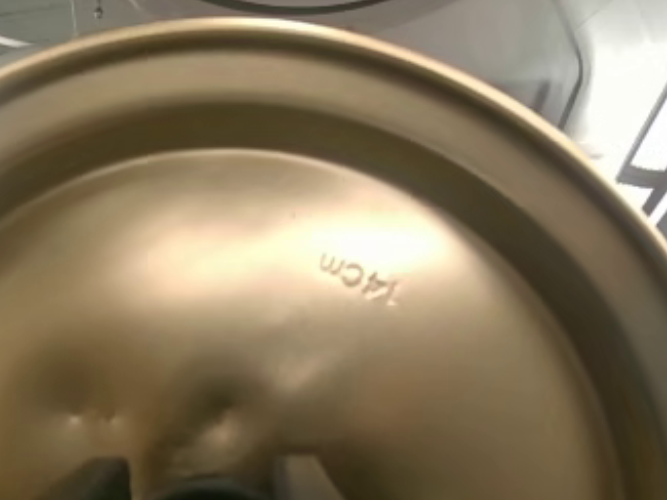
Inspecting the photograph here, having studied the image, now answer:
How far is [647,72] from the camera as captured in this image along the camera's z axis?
2074 mm

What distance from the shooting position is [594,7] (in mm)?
2084

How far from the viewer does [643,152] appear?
2209 mm

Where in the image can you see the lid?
[321,267]

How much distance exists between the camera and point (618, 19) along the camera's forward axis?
206.9 cm

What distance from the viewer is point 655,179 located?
7.456 ft

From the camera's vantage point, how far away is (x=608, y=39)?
2.032 m
